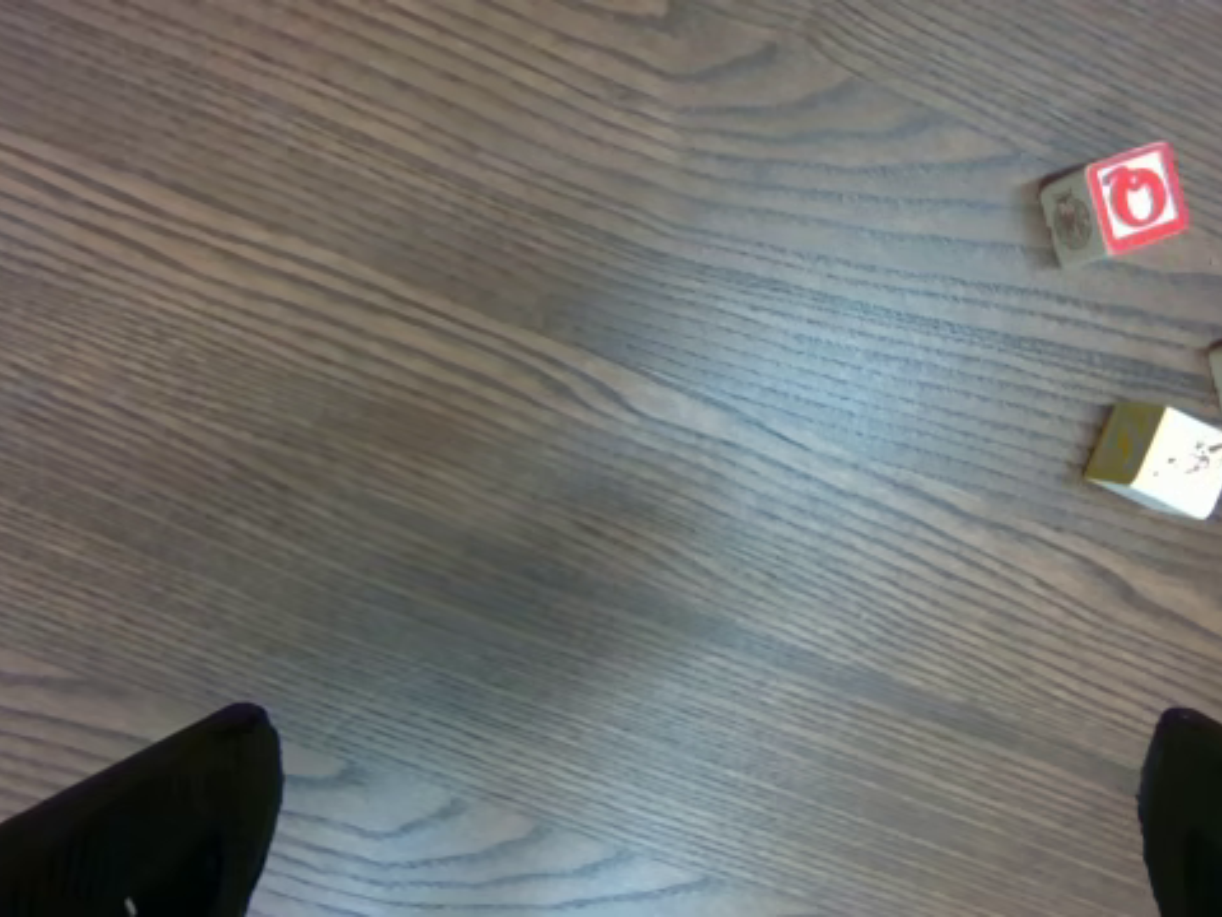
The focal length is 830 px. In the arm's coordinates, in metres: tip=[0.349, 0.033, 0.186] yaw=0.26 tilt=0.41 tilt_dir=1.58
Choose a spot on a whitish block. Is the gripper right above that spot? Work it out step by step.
Whitish block: pixel (1162, 459)
Spot straight below the gripper: (634, 527)
Offset right in the picture ≈ 0.173 m
Offset up in the picture ≈ 0.025 m
Picture right, in the arm's axes = (cos(yaw), sin(yaw)) = (cos(0.26), sin(0.26)) = (0.966, 0.257)
Picture up, in the arm's axes = (-sin(yaw), cos(yaw)) = (-0.257, 0.966)
Move = offset right × picture right + offset up × picture up = 0.173 × (0.966, 0.257) + 0.025 × (-0.257, 0.966) = (0.161, 0.069) m
Goal = tip + move = (0.349, 0.033) + (0.161, 0.069) = (0.510, 0.102) m
Distance to move = √(0.161² + 0.069²) = 0.175 m
Lined up (within 0.02 m)? 0.175 ≥ 0.02, so no
